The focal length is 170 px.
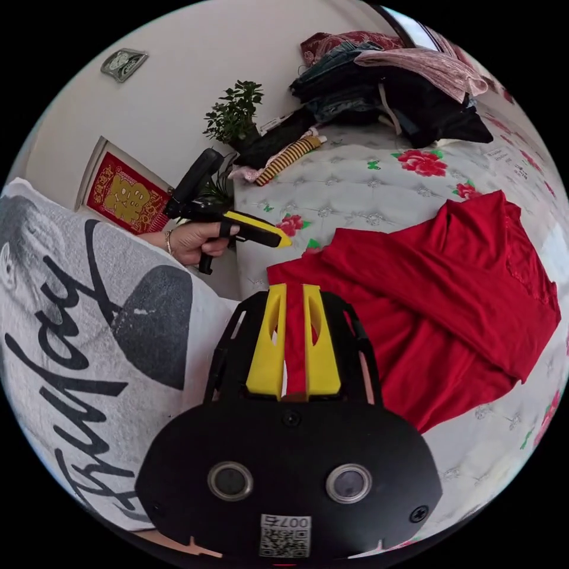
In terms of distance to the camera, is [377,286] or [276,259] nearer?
[377,286]

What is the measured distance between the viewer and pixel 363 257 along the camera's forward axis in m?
0.376

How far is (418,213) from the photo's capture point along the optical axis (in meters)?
0.342

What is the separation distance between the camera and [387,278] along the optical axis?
32.9 centimetres

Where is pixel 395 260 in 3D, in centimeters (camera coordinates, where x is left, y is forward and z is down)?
(-25.9, 33.1, -6.7)

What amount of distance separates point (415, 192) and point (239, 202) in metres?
0.851

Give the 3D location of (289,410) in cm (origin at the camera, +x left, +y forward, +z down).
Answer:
(-0.2, 4.7, 4.0)

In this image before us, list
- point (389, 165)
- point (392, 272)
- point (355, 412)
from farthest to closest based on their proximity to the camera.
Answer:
1. point (389, 165)
2. point (392, 272)
3. point (355, 412)

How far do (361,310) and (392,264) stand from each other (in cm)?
13.1

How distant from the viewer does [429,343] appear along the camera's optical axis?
0.239 metres

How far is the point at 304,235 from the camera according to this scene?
0.521 m

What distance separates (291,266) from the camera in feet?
1.577

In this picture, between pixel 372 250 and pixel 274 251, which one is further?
pixel 274 251

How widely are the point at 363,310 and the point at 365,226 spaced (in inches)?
9.57

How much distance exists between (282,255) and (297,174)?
0.481m

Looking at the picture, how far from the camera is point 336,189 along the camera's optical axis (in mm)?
529

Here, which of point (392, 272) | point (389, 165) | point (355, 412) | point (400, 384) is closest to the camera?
point (355, 412)

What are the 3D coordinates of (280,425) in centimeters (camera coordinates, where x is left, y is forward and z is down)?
(0.1, 4.2, 4.3)

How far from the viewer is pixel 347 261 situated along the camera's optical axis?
0.396 metres

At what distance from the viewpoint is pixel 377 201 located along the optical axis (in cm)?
42.3

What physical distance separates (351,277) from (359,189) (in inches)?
13.54

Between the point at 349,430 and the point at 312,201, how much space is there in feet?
2.127

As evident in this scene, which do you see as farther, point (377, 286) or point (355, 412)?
point (377, 286)
